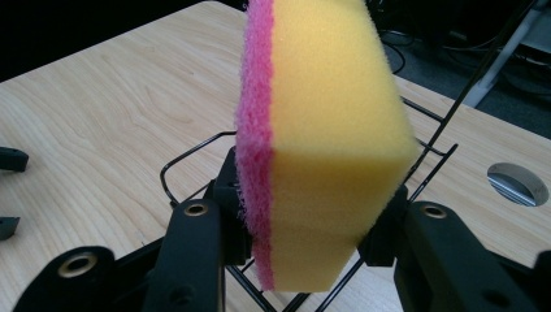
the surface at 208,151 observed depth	29.3cm
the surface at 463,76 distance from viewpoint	147.5cm
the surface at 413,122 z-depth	31.8cm
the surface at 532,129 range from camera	124.7cm
